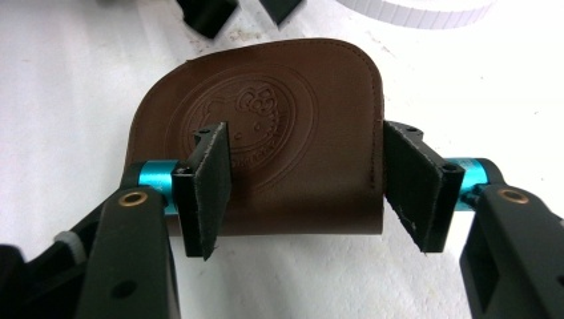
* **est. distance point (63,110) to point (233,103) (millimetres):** 107
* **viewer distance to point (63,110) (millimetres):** 155
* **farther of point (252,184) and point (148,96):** point (148,96)
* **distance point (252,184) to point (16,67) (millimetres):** 175
